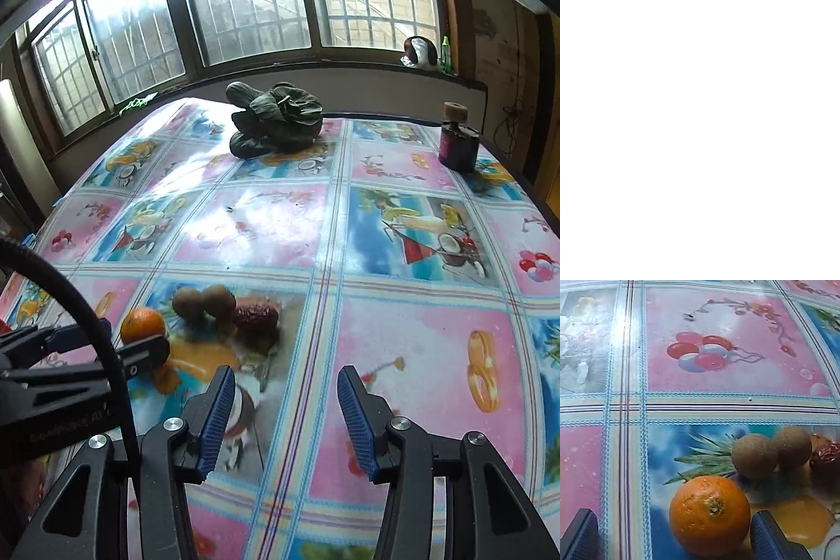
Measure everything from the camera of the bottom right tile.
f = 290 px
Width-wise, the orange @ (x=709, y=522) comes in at 0.032 meters.
